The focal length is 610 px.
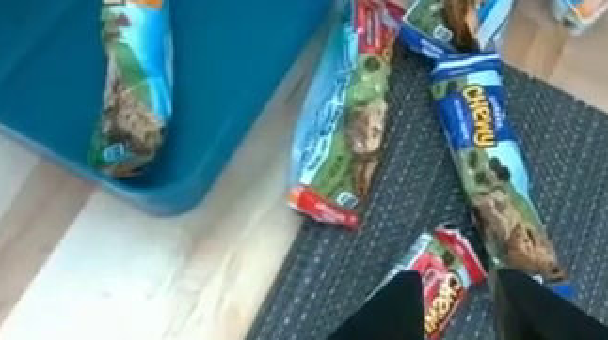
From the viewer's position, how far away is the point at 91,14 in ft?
1.070

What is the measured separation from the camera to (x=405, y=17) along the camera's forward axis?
0.321 meters

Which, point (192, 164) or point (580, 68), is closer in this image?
point (192, 164)

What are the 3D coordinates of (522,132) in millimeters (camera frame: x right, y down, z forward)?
(120, -21, 322)

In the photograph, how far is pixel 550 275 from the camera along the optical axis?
278 mm

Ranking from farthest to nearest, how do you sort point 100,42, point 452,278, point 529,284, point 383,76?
point 100,42 → point 383,76 → point 452,278 → point 529,284

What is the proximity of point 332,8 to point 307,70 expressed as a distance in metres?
0.040

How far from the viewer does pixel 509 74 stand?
0.334 m

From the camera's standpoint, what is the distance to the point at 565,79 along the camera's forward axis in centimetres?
33.6

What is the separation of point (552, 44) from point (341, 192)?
0.539 ft

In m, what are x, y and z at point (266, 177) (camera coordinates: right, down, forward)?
(-0.017, 0.004, 0.305)

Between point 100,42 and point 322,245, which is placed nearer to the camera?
point 322,245

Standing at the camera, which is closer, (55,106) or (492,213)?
(492,213)

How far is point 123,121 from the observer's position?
0.926 feet

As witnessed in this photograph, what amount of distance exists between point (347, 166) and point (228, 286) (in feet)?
0.254

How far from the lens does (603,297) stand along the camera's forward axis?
0.292 m

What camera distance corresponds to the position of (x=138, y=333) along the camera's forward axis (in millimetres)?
277

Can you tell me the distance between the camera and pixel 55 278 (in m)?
0.284

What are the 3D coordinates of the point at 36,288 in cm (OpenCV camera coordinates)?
(-11.3, 5.1, 28.2)

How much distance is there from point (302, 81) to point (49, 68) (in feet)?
0.391

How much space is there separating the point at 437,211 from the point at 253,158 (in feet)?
0.313

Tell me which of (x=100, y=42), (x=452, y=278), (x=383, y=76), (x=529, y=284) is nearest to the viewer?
(x=529, y=284)

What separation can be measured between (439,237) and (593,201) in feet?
0.333
